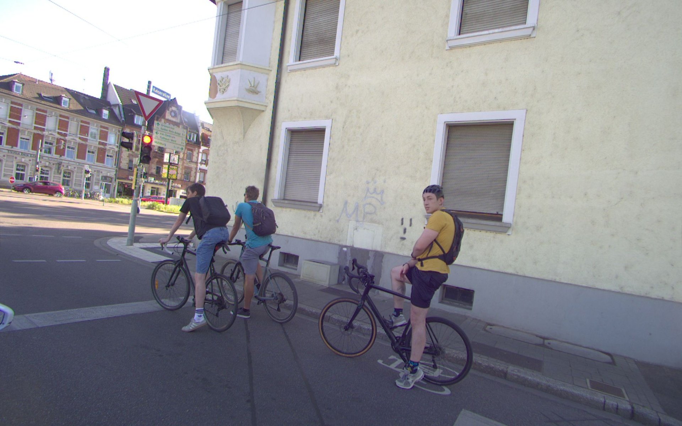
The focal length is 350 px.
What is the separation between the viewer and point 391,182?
23.8ft

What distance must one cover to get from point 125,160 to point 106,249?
5487 centimetres

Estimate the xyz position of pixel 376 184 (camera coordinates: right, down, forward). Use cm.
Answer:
(73, -79, 747)

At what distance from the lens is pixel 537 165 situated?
590 centimetres

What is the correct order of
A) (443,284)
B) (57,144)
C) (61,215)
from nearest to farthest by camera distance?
(443,284)
(61,215)
(57,144)

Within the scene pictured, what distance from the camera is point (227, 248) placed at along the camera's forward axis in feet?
14.5

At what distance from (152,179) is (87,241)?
53112mm

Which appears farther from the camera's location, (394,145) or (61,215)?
(61,215)

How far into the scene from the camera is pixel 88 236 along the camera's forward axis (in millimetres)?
11181

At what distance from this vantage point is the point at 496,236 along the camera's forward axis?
619 centimetres

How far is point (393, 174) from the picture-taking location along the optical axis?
23.8ft

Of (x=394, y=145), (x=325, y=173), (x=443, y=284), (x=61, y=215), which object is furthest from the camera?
(x=61, y=215)

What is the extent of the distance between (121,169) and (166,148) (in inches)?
2105

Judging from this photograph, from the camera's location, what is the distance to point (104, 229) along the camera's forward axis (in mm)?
13491

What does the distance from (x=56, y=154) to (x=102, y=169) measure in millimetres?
5802

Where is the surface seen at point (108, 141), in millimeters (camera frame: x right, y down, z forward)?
(-35525, -11863, 53281)

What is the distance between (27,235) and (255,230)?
8.99 metres

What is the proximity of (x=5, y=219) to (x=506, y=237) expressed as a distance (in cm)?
1610

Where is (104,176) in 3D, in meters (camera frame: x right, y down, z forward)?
(-36.07, -6.76, 53.20)

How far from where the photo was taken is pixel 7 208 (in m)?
16.1

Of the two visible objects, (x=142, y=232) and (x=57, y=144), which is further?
(x=57, y=144)

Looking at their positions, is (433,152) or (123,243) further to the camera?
(123,243)

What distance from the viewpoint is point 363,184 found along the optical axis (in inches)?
300
